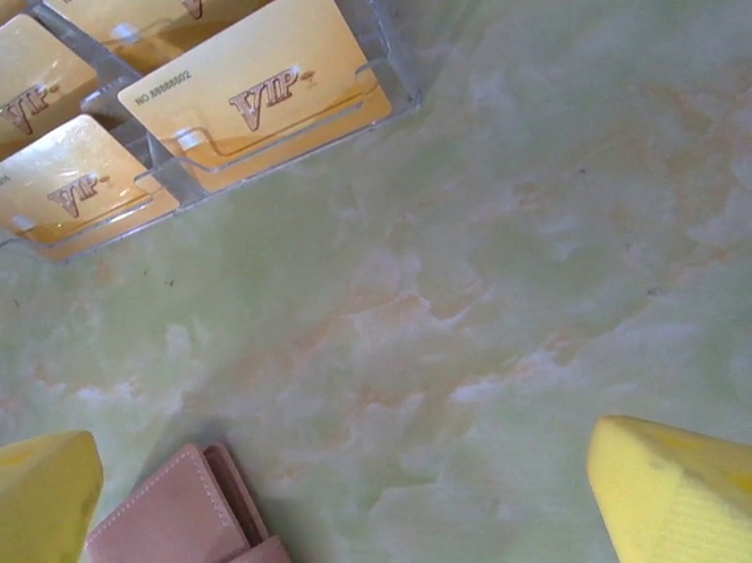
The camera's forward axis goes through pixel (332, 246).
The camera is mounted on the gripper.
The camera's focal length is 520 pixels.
**Question:** Relative to the point where the closed fingertips meet, find the position of the gold credit card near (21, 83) along the camera axes x right, y down, z forward. Give the answer in centimetres.
**Answer:** (-12.1, -9.9, 10.3)

**Question:** Give the wallet's location relative to the fingertip point as (x, y, z) in centimetres; axes follow the camera with x right, y down, z forward.
**Answer:** (-5.4, 6.3, 9.7)

